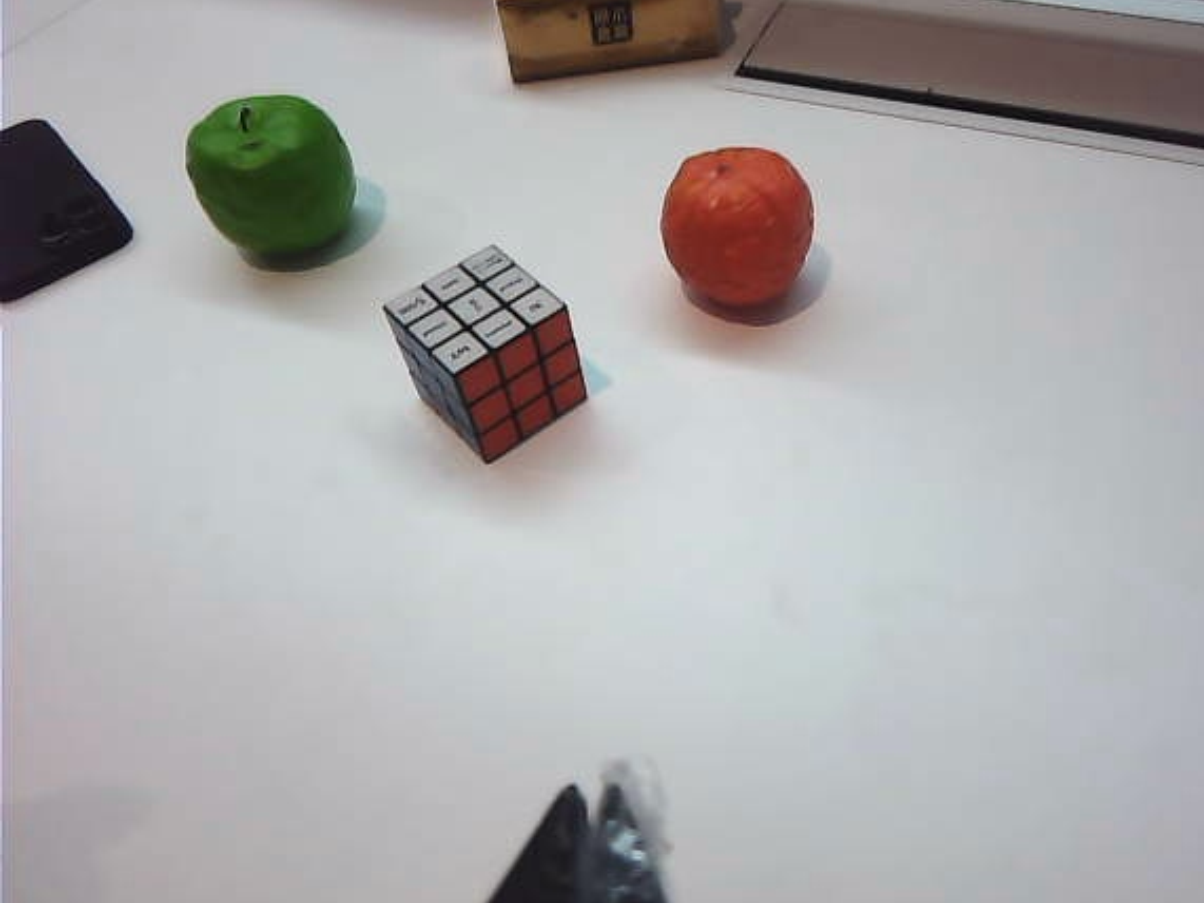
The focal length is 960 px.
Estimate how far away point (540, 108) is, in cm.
59.7
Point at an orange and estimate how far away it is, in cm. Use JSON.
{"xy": [739, 216], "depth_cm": 42.1}
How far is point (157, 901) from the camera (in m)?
0.31
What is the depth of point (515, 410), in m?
0.41
